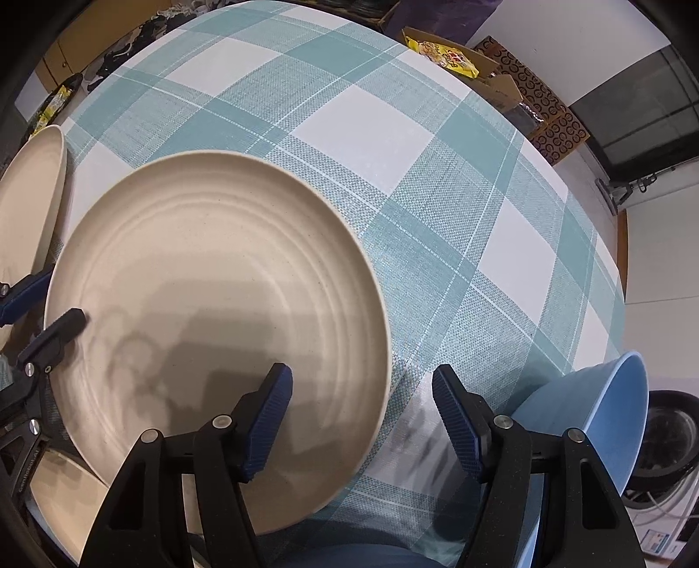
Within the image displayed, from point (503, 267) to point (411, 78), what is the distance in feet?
0.60

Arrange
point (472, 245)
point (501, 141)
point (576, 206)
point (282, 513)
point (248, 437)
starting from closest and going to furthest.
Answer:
point (248, 437) < point (282, 513) < point (472, 245) < point (501, 141) < point (576, 206)

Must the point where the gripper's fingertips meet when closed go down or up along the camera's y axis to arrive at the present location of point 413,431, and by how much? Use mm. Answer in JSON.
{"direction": "down", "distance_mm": 40}

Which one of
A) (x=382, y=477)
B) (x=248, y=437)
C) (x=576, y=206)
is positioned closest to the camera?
(x=248, y=437)

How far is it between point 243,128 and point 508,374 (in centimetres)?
24.6

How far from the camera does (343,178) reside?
0.15 metres

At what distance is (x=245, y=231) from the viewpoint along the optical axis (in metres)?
0.12

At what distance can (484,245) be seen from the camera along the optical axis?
171 mm

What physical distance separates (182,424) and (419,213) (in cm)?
18.4

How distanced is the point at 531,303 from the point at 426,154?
5.37 inches

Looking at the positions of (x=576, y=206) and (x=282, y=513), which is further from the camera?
(x=576, y=206)

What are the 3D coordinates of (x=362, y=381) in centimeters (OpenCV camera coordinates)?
(0.0, 3.8, 12.8)

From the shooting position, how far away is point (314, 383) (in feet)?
0.42

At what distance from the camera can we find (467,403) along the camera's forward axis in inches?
3.39

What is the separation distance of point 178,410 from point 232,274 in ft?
0.26

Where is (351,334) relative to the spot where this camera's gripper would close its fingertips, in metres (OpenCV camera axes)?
(-0.006, -0.021, 0.000)

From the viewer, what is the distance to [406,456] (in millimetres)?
143

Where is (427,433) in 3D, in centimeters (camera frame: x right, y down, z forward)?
(4.0, 8.0, 14.8)

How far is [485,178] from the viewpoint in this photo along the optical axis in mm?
179

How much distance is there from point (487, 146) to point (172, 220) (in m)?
0.24

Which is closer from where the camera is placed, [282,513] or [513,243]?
[282,513]

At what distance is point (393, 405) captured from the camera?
14.4 centimetres

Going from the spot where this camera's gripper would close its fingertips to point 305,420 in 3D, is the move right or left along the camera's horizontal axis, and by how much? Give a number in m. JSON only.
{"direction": "left", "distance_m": 0.030}

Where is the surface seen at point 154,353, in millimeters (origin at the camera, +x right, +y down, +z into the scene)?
(-108, 26, 107)

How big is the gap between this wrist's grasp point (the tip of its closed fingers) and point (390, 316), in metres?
0.04

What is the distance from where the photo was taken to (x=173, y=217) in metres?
0.11

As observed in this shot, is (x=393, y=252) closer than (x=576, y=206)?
Yes
